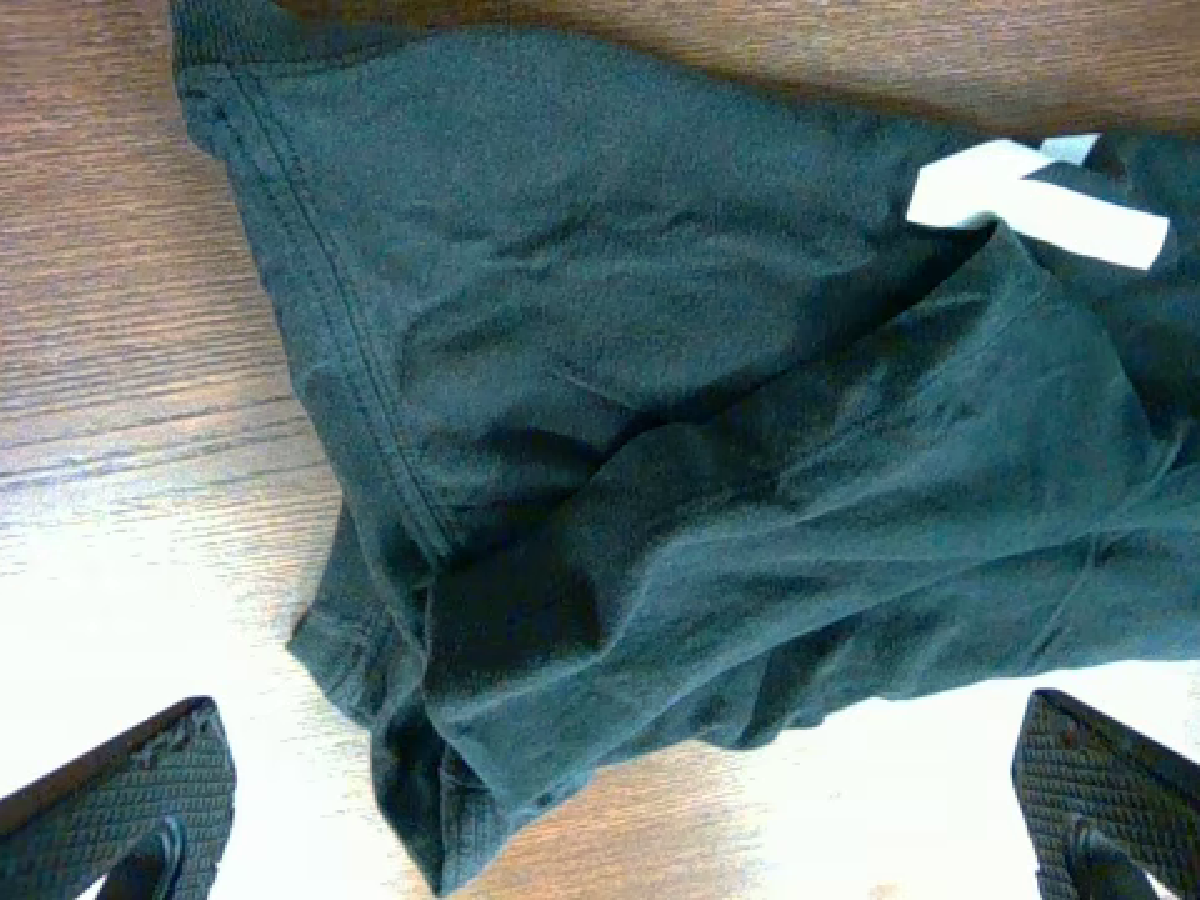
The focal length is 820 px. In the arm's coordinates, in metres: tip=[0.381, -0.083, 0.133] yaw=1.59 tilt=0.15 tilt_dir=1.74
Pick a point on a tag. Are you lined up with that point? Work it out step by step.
Tag: at (1041, 201)
Spot straight below the gripper: (551, 368)
Error right in the picture ~ 0.130 m
Error up in the picture ~ 0.043 m
Picture right, in the arm's axes = (cos(yaw), sin(yaw)) = (cos(1.59), sin(1.59)) = (-0.019, 1.000)
Picture up, in the arm's axes = (-sin(yaw), cos(yaw)) = (-1.000, -0.019)
Move = error right * picture right + error up * picture up = 0.130 * (-0.019, 1.000) + 0.043 * (-1.000, -0.019) = (-0.045, 0.129) m
Goal = tip + move = (0.381, -0.083) + (-0.045, 0.129) = (0.336, 0.046) m
Distance to move = sqrt((-0.045)**2 + 0.129**2) = 0.137 m
Lined up (within 0.02 m)? 0.137 >= 0.02, so no
